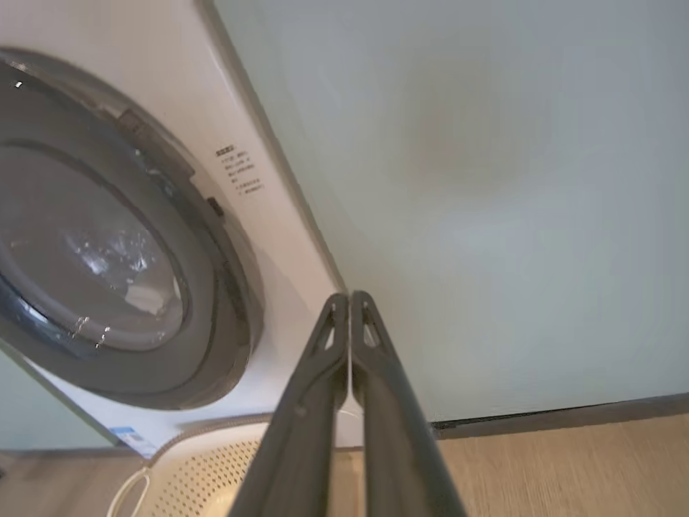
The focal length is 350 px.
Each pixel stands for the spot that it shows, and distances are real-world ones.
> What's the as-the-crow-flies distance from the point at <541, 29> to the point at <209, 137>? Round it. Don't use digits.
twenty-eight centimetres
> Distance between the point at <677, 492> and the point at <639, 116> please
Round it. Don't use digits.
forty-seven centimetres
> Please compute the straight-line distance between the point at <616, 214> and the point at <242, 308>. Round it. Don't use digits.
thirty-eight centimetres
> I want to know how far the point at <242, 308> is from the camera. Round it. Don't use digits.
thirty-nine centimetres
> i need the depth for the point at <214, 123>
Round it. Don't use digits.
thirty-three centimetres
> What's the depth of the point at <677, 492> in this frame? Round it. Don't use digits.
forty centimetres
